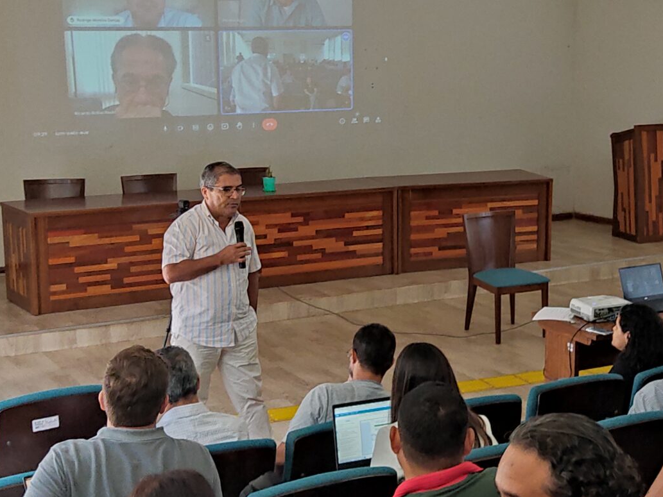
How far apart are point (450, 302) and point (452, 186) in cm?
115

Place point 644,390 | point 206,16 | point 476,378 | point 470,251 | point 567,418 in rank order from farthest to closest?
point 206,16, point 470,251, point 476,378, point 644,390, point 567,418

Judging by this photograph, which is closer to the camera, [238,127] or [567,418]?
[567,418]

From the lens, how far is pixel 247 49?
10.7 meters

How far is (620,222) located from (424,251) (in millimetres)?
2477

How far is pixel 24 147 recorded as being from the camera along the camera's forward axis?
9997mm

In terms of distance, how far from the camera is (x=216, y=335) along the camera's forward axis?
5.33 m

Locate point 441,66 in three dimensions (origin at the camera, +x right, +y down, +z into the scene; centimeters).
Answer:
(115, -191, 1160)

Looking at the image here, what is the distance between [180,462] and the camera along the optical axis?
3.19 meters

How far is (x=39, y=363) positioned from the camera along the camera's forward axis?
25.5 ft

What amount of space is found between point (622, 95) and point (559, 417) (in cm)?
1012

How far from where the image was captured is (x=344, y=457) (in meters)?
3.77

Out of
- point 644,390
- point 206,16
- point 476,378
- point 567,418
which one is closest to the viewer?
point 567,418

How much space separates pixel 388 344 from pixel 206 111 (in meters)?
6.87

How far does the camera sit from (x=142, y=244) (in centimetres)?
880

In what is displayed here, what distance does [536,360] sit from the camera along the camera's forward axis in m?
7.35

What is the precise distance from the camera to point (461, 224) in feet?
33.0

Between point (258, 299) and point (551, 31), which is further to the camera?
point (551, 31)

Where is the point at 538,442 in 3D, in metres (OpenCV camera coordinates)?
(0.37, 0.35, 2.00)

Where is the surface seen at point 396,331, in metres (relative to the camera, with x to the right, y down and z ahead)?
(0.49, 0.62, 8.27)

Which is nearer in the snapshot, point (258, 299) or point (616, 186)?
point (258, 299)

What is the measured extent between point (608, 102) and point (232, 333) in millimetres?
7601

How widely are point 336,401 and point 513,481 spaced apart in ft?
6.58
